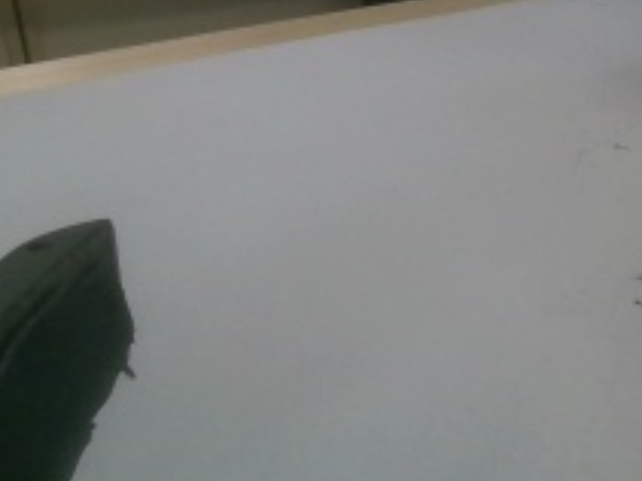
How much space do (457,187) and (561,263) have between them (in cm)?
6.6

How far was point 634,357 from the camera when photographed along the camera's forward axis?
21.6 centimetres

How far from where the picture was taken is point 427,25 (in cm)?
50.5

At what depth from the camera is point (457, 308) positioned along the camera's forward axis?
235 mm

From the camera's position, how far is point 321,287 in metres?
0.245

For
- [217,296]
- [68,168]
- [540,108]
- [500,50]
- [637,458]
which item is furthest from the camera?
[500,50]

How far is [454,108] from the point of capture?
1.238 ft

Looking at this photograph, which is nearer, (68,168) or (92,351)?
(92,351)

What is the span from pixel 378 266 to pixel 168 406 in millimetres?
95

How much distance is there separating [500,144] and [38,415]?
0.303 metres

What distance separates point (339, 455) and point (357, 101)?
241 millimetres

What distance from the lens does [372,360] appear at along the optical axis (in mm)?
215

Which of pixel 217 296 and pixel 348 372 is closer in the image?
pixel 348 372

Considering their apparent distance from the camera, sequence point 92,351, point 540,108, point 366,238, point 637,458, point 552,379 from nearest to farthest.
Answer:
1. point 92,351
2. point 637,458
3. point 552,379
4. point 366,238
5. point 540,108

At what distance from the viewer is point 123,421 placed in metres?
0.195

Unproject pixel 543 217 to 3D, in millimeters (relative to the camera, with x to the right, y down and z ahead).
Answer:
(98, -10, 285)

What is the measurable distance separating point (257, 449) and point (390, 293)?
0.260 feet

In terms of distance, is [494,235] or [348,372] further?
[494,235]

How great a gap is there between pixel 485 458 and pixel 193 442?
8.1 cm

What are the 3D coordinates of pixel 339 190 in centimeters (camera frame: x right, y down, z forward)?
(0.9, -2.3, 30.1)

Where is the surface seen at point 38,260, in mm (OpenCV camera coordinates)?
(-34, 2, 81)

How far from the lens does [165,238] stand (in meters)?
0.268

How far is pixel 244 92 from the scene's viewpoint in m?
0.387
